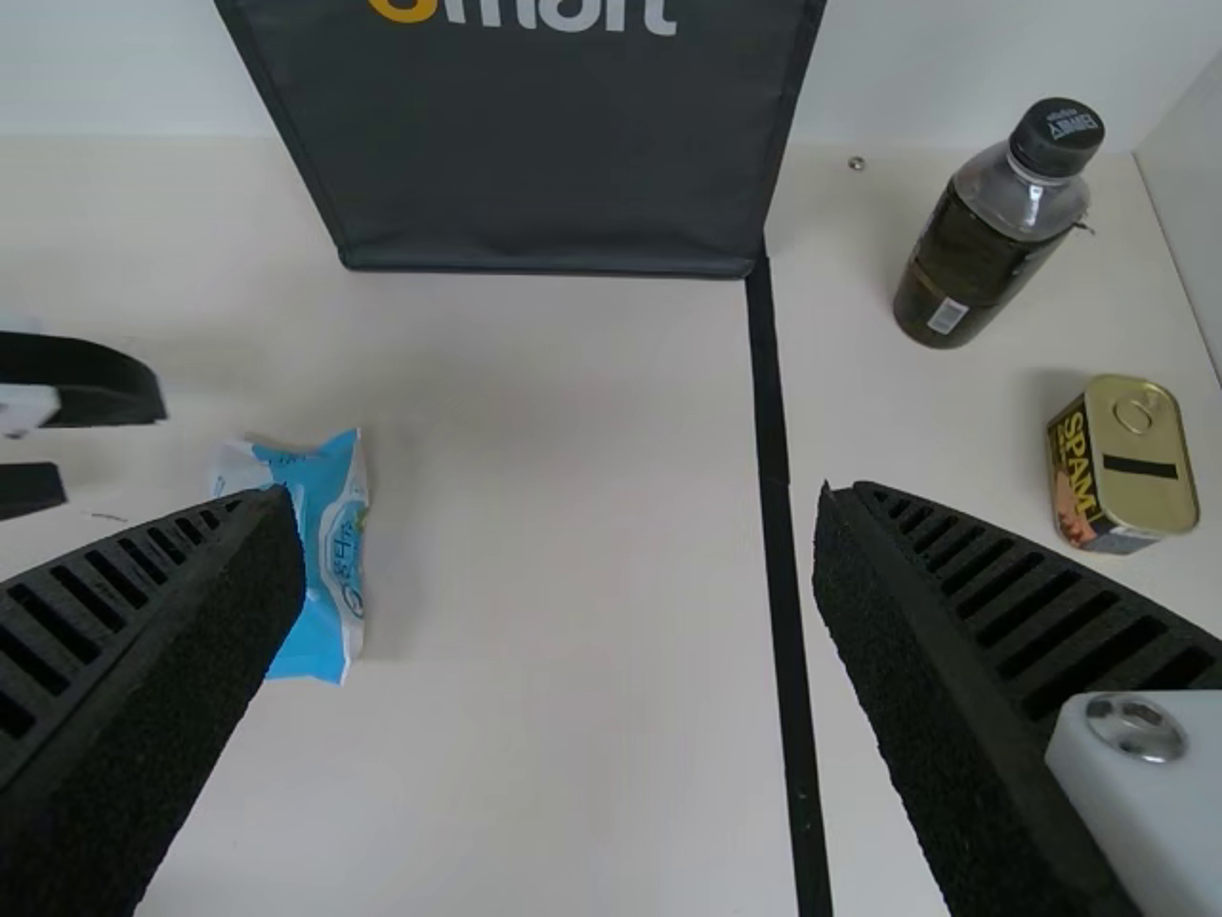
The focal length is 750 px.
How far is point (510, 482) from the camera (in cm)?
47.1
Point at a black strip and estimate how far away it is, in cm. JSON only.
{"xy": [812, 879], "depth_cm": 37.9}
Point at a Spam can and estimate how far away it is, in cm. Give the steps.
Location: (1117, 449)
Edge pixels: (1100, 378), (1134, 550)
Apparent size = sqrt((1134 - 1100)^2 + (550 - 378)^2) = 175 px
Physical size ≈ 10.5 cm
Depth = focal length * physical size / apparent size = 750 * 10.5 / 175 = 45.0 cm
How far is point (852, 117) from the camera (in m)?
0.58
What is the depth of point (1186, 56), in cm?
53.5
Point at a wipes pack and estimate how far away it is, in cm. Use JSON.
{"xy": [325, 478], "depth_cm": 41.6}
